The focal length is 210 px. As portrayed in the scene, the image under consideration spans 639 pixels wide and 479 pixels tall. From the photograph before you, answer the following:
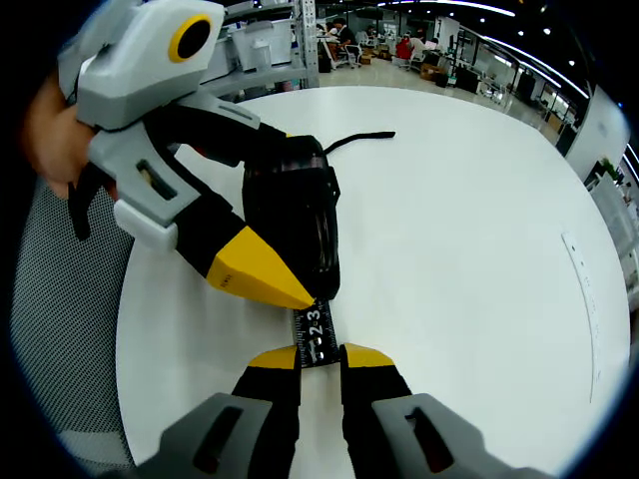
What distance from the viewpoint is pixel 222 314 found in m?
0.136

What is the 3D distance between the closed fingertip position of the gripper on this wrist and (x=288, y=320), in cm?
3.1

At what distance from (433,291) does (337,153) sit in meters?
0.176

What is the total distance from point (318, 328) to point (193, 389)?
0.108 metres

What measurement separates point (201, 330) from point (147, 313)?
0.068 m

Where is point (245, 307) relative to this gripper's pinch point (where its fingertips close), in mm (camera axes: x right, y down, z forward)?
(-59, -19, 13)

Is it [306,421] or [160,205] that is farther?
[306,421]

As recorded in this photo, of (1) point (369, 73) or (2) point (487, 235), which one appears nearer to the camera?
(2) point (487, 235)

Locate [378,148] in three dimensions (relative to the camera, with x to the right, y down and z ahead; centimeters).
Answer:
(6.8, -11.9, 22.8)

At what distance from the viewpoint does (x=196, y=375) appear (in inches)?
4.38

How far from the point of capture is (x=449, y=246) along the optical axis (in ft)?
0.512

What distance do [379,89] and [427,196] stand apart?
1.153 ft

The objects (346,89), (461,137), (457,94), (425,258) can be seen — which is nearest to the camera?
(425,258)

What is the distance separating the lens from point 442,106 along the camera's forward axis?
1.085 ft

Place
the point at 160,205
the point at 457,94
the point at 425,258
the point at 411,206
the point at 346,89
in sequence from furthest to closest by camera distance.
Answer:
the point at 457,94
the point at 346,89
the point at 411,206
the point at 425,258
the point at 160,205

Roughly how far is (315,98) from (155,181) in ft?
1.214

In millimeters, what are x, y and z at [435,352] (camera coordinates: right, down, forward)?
(76, 72, 115)

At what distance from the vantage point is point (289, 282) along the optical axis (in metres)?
0.088

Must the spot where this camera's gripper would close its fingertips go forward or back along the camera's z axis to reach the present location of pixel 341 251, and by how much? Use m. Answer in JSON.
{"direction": "forward", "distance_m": 0.033}

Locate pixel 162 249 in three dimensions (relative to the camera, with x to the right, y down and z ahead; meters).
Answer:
(-0.063, 0.001, 0.065)

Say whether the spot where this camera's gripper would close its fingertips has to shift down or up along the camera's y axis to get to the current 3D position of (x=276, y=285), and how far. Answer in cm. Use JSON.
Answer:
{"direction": "up", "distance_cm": 4.6}

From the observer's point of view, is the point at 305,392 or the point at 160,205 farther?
the point at 305,392

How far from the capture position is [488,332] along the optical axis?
11.6 centimetres

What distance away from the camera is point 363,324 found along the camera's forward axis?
0.426 ft

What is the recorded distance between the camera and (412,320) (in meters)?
0.129

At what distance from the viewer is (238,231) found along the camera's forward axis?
0.079m
